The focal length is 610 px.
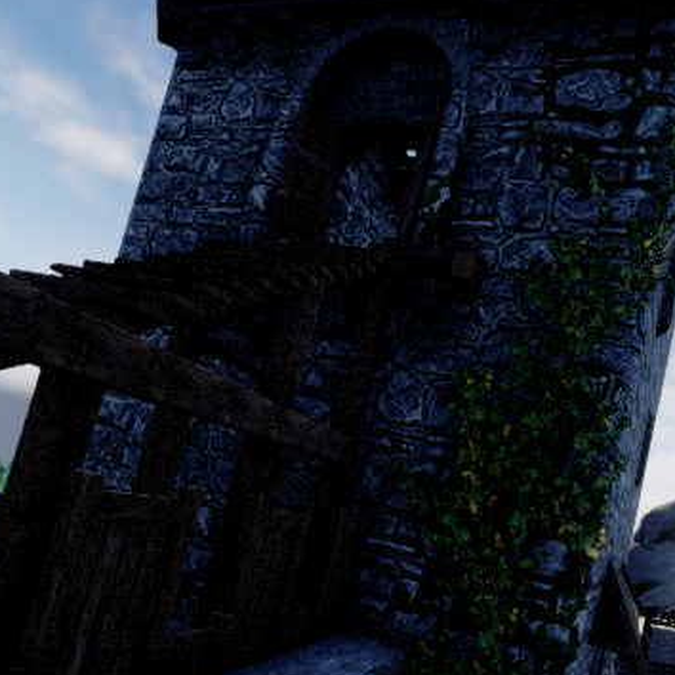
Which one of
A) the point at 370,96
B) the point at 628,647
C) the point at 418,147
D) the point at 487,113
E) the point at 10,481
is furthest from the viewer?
the point at 370,96

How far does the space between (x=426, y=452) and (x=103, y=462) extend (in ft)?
20.2

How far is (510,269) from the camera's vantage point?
8.91 metres

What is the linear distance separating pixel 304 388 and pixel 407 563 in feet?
10.8

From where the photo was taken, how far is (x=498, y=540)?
7.61 metres

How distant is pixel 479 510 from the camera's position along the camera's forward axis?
7745 mm

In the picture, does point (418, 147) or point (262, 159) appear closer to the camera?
point (418, 147)

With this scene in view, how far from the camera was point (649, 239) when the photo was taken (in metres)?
8.01

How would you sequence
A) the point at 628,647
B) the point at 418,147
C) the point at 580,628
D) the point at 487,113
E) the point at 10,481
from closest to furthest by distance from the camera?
1. the point at 10,481
2. the point at 580,628
3. the point at 628,647
4. the point at 487,113
5. the point at 418,147

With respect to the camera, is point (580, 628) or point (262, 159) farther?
point (262, 159)

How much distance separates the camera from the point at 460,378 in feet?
27.7

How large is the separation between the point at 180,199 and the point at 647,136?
27.0 ft

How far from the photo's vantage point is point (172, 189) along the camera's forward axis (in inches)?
504

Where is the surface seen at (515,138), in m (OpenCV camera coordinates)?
(2.77, -2.95, 9.59)

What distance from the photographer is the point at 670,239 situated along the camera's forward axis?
7953 mm

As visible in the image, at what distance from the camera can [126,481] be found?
11100mm

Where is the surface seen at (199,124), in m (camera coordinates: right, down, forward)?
(-2.44, -3.84, 13.01)

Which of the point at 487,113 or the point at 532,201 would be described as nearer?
the point at 532,201

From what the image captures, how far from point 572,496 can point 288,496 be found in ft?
14.3

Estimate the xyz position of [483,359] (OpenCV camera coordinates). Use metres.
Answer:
(2.13, 0.33, 8.64)

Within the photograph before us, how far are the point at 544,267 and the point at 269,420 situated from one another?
4.68 m

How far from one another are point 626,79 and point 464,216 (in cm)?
296

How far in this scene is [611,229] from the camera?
27.4 ft
